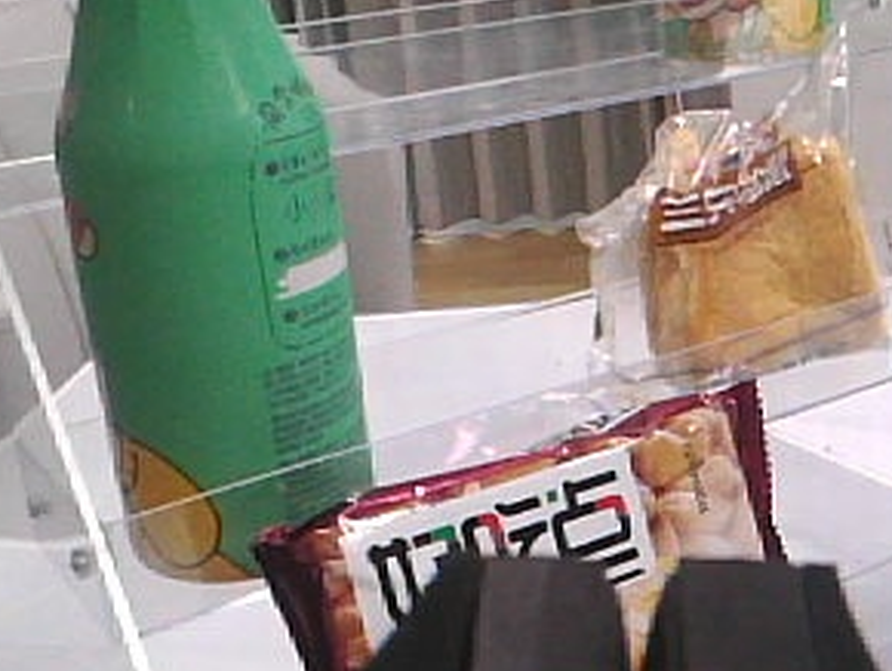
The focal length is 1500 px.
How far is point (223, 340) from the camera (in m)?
0.365
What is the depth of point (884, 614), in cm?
54.8
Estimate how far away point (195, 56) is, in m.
0.353
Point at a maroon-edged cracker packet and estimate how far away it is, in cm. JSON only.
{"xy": [533, 530], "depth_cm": 37.1}
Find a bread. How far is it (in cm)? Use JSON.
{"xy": [755, 241], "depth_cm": 47.3}
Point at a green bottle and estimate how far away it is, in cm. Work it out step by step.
Position in the image: (204, 176)
Opposite edges: (60, 169), (327, 124)
Apparent size = sqrt((327 - 60)^2 + (169 - 124)^2) = 271 px
Real size: about 6.3 cm
Depth = focal length * real size / apparent size = 1500 * 6.3 / 271 = 34.9 cm
